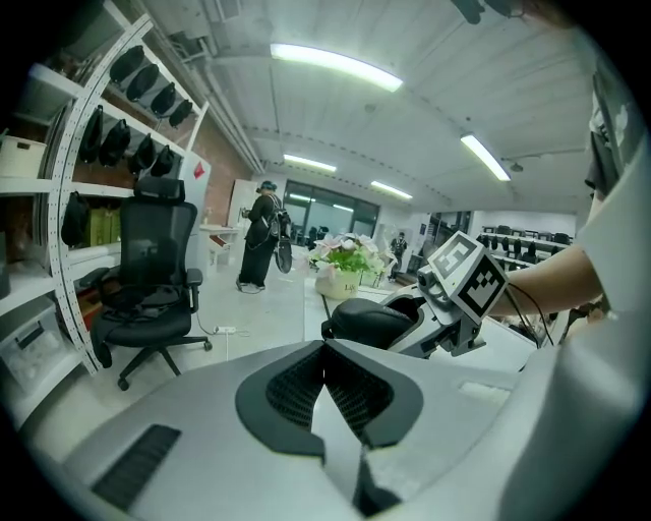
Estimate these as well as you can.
Looking through the camera, the person at (x=262, y=236) is about 1.9 meters away.
The camera sees point (x=293, y=315) at a depth of 1.7 meters.
From the viewpoint of this photo, point (x=288, y=204) is 4.5 meters away.
Between the case at (x=370, y=321) and point (x=239, y=334), the greater distance from the camera belongs to point (x=239, y=334).
Relative to the camera, point (x=392, y=188) sits at a depth of 3.5 meters.
The distance between the lens and point (x=258, y=309) is 1.6 meters.
Point (x=263, y=167) and point (x=280, y=302) differ in depth, and the closer of them is point (x=280, y=302).
Going straight from the person at (x=262, y=236) to point (x=258, y=309) covers 0.9 meters.
